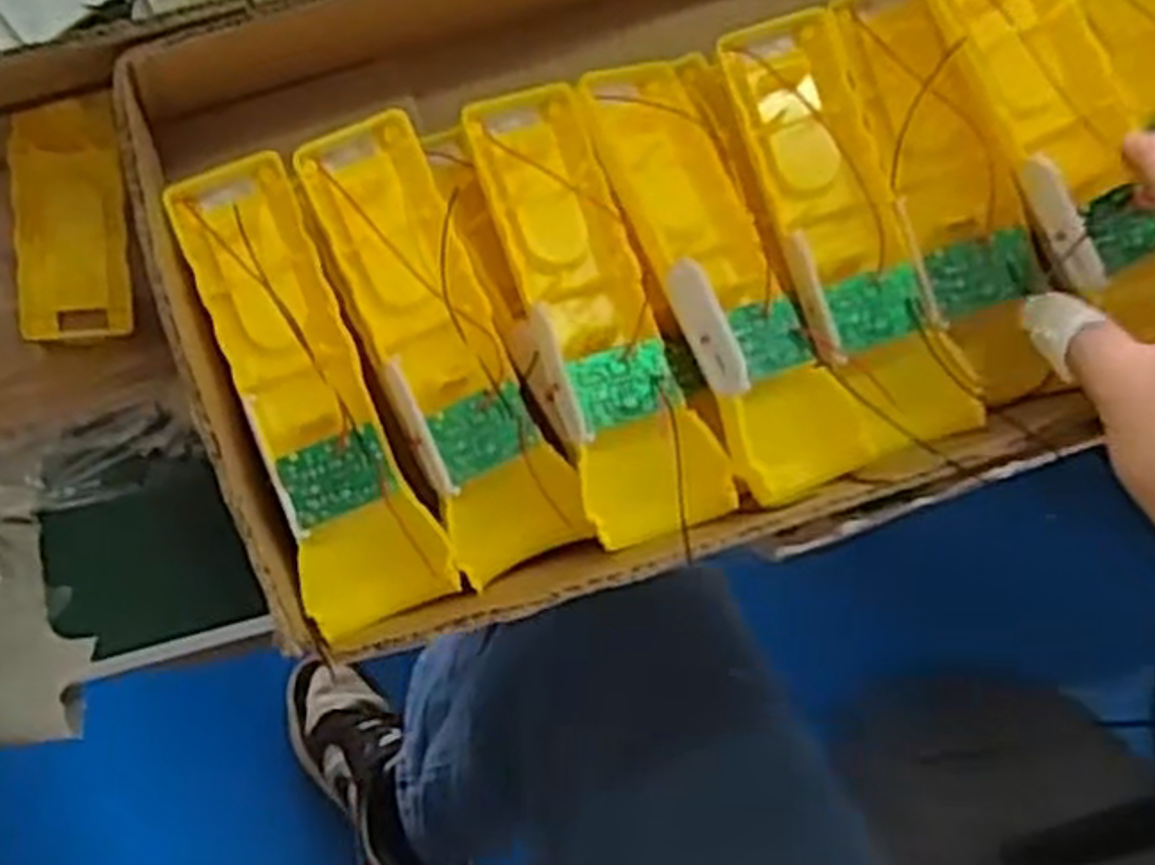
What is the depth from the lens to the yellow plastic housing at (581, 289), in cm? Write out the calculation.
Edges: (493, 97), (675, 530)
Real size across the view ~ 16.2 cm
Size in the image = sqrt((675 - 493)**2 + (530 - 97)**2) = 470 px
Focal length ~ 1220 px
Distance = focal length * real size / size in the image = 1220 * 16.2 / 470 = 42.1 cm
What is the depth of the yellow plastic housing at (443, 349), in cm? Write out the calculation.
Edges: (346, 126), (535, 556)
Real size across the view ~ 16.1 cm
Size in the image = sqrt((535 - 346)**2 + (556 - 126)**2) = 470 px
Distance = focal length * real size / size in the image = 1220 * 16.1 / 470 = 41.8 cm
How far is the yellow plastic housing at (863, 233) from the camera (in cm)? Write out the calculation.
Edges: (761, 23), (925, 439)
Real size across the view ~ 16.2 cm
Size in the image = sqrt((925 - 761)**2 + (439 - 23)**2) = 447 px
Distance = focal length * real size / size in the image = 1220 * 16.2 / 447 = 44.2 cm
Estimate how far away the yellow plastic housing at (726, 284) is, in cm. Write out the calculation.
Edges: (609, 69), (818, 487)
Real size across the view ~ 16.5 cm
Size in the image = sqrt((818 - 609)**2 + (487 - 69)**2) = 467 px
Distance = focal length * real size / size in the image = 1220 * 16.5 / 467 = 43.1 cm
